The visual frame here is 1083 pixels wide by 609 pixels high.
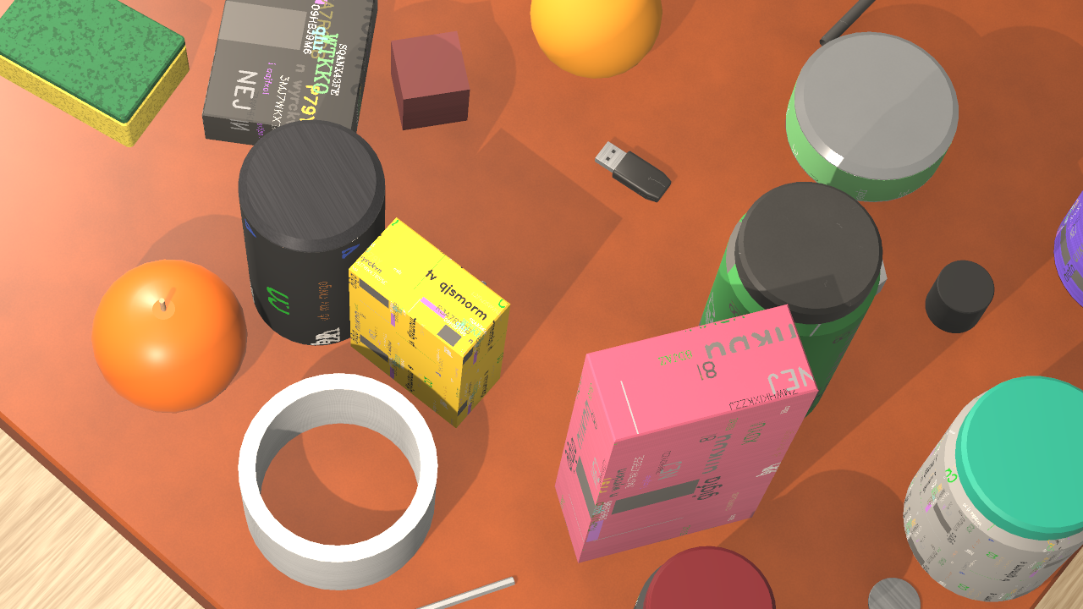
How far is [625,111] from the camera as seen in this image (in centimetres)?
116.1

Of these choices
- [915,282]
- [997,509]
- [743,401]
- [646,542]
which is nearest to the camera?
[743,401]

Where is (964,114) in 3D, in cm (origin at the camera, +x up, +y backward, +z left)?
(10.0, -117.4, -22.3)

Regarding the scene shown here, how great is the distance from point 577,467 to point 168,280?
211 mm

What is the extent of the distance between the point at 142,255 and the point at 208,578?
17.1 centimetres

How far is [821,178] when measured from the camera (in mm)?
1141

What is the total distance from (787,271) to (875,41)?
0.23 m

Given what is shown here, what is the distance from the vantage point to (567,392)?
1.10 m

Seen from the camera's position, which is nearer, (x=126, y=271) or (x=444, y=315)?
(x=444, y=315)

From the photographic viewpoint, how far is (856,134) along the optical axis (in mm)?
1125

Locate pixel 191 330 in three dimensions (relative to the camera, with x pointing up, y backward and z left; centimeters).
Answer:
(-1.2, -102.8, 16.2)

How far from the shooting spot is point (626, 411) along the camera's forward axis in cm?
90.6

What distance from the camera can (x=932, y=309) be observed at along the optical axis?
111.8cm

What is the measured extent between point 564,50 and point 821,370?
0.22m

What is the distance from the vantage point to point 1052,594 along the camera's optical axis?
200.6 cm

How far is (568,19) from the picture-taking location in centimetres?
111.7

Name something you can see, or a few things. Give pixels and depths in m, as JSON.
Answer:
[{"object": "cube", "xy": [430, 80], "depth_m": 1.121}]

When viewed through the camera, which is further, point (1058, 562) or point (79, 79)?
point (79, 79)
